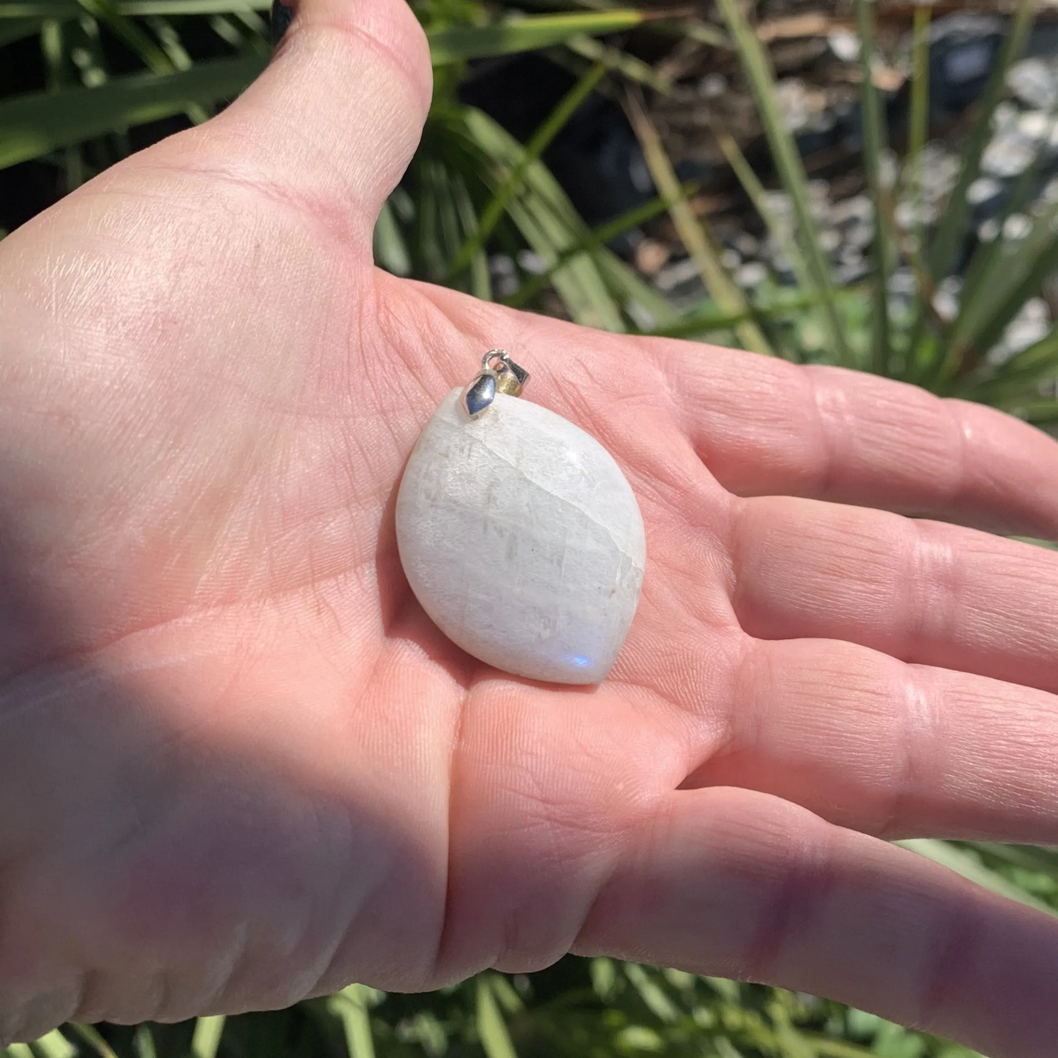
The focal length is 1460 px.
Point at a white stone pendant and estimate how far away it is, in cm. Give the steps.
Pixel: (520, 531)
Opposite edges: (460, 392), (581, 680)
Size in the image = sqrt((581 - 460)**2 + (680 - 392)**2) = 312 px
Actual size ~ 4.1 cm
Depth = focal length * actual size / size in the image = 1460 * 4.1 / 312 = 19.2 cm
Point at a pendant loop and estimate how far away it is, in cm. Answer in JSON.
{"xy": [493, 382], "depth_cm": 19.1}
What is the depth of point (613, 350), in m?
0.214
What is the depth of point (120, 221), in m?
0.175
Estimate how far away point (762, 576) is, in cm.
20.4
